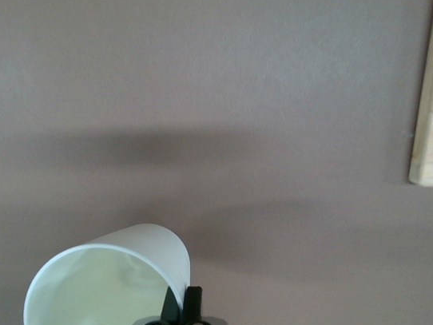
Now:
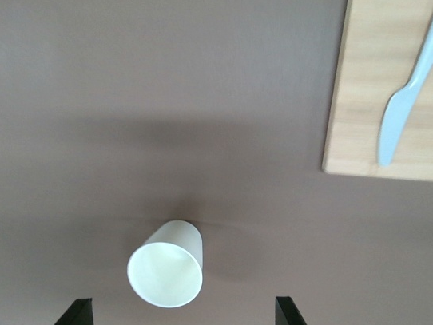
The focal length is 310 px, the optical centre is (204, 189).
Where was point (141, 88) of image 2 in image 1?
[151, 82]
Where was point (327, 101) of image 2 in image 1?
[417, 85]
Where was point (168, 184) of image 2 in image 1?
[194, 214]
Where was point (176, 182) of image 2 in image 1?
[205, 211]
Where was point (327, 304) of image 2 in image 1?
out of view
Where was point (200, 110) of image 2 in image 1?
[237, 109]
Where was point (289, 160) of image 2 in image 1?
[364, 171]
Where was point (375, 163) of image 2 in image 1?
out of view
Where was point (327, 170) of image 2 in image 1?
[422, 182]
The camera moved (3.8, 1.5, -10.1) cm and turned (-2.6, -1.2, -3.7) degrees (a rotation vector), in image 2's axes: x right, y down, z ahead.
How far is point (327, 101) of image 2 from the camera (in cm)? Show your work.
Match in image 1: (417, 85)
Lens distortion: small
Without the rotation = (417, 85) rotated by (2.6, 1.2, 3.7) degrees = (437, 82)
Shift in x = 437 - 327 = 110 px
Pixels from centre = 437 - 204 = 233 px
Depth = (focal length * move right - pixels from centre * move ahead) / shift = (310 * 3.8 - 233 * (-10.1)) / 110 = (1178 - (-2353.3)) / 110 = 3531.3 / 110 = 32.1 cm
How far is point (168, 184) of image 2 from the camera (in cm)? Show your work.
Match in image 1: (194, 214)
Lens distortion: small
Without the rotation = (194, 214) rotated by (2.6, 1.2, 3.7) degrees = (199, 199)
Shift in x = 199 - 168 = 31 px
Pixels from centre = 199 - 204 = -5 px
Depth = (focal length * move right - pixels from centre * move ahead) / shift = (310 * 3.8 - (-5) * (-10.1)) / 31 = (1178 - 50.5) / 31 = 1127.5 / 31 = 36.4 cm
